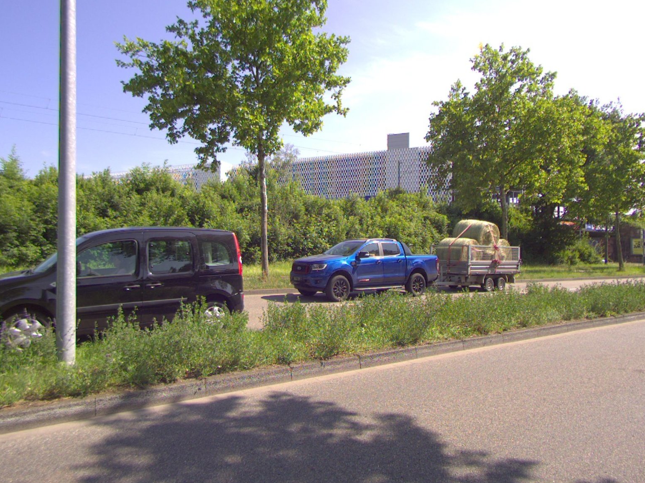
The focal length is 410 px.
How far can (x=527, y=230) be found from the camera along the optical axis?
5068 centimetres

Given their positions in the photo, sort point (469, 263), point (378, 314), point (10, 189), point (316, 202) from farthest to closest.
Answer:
point (316, 202), point (10, 189), point (469, 263), point (378, 314)

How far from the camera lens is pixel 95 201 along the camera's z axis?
24.0 m

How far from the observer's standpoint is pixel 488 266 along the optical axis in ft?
52.9

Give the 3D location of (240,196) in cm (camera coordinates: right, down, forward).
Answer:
(-692, -362, 3440)

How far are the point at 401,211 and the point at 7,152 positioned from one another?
1199 inches

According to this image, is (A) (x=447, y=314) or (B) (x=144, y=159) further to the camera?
(B) (x=144, y=159)

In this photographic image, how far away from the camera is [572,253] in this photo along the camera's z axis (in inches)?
1925

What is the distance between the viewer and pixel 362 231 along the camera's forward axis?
32568 millimetres

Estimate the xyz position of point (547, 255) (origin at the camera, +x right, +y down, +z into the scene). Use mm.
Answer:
(24511, 1453, 46910)

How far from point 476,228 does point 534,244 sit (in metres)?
32.8

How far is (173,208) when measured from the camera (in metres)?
23.4

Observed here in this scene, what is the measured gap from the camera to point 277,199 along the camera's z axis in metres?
32.6

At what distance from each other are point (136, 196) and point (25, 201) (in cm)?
727

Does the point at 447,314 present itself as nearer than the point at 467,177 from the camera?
Yes

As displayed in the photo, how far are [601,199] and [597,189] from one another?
3.88ft

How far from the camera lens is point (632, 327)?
27.6 feet

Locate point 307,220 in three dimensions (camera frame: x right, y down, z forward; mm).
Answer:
(-1266, -1575, 32036)

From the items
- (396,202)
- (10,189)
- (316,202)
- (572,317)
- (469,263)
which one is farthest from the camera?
(396,202)

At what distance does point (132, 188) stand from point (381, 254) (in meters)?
21.9

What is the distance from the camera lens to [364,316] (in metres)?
6.89

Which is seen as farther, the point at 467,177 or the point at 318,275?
the point at 467,177

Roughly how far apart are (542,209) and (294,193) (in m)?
29.6
